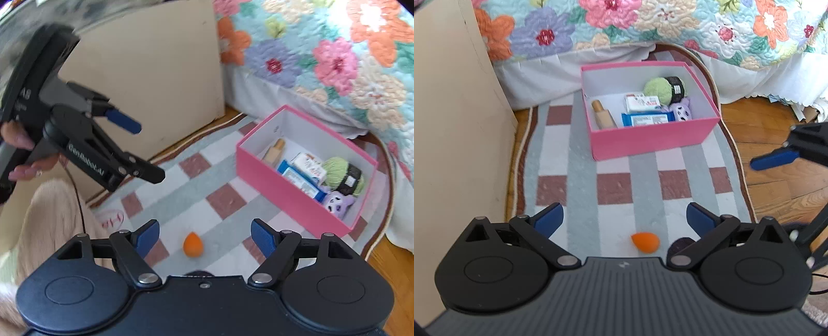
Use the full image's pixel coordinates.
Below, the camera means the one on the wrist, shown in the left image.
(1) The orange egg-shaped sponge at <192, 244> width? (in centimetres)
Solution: 4.1 cm.
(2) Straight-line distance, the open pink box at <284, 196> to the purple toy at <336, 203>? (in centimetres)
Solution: 12.9 cm.
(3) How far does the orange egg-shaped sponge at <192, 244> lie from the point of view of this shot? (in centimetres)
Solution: 35.4 cm.
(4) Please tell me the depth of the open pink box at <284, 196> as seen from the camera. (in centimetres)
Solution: 35.9 cm.
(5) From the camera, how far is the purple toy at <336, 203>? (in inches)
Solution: 13.6 in.
